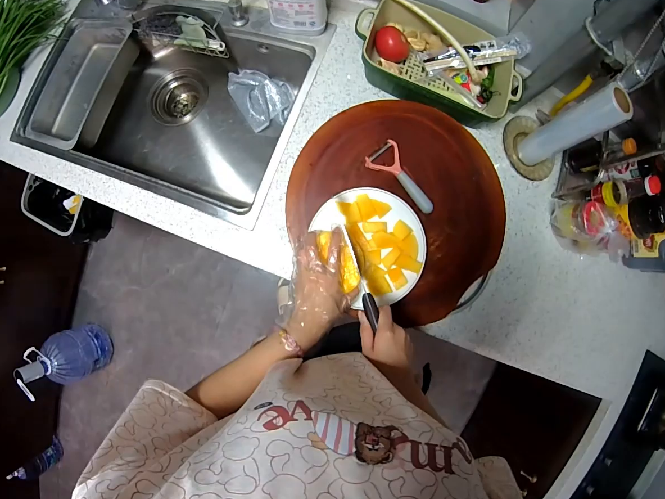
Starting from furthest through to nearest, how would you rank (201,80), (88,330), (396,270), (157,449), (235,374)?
(88,330)
(201,80)
(396,270)
(235,374)
(157,449)

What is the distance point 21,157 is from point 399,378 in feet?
3.27

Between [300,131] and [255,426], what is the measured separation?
1.721 feet

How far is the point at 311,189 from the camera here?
23.03 inches

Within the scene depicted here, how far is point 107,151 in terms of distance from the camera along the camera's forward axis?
805 mm

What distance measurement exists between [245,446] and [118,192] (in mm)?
601

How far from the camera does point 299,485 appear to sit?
0.657ft

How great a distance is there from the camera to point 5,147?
588 mm

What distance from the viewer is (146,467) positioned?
20.4 cm

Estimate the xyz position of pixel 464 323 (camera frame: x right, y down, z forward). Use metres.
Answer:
(0.262, 0.142, 0.634)

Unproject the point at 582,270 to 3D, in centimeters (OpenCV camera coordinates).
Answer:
(57.8, 4.4, 63.9)

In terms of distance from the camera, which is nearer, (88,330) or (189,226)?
(189,226)

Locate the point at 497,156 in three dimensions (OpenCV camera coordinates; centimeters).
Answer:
(34.4, -19.0, 63.8)

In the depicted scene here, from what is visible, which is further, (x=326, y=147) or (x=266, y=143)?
(x=266, y=143)

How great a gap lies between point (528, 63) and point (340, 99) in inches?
17.17

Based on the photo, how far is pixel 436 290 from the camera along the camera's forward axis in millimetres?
584

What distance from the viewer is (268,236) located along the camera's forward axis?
2.032ft

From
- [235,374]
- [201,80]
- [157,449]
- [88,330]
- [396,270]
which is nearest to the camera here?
[157,449]

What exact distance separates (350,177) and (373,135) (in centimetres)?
8.8

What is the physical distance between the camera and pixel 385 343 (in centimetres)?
44.9

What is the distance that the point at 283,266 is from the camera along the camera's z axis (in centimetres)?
61.9

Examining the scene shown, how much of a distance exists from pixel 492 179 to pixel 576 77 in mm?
326

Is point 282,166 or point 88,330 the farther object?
point 88,330
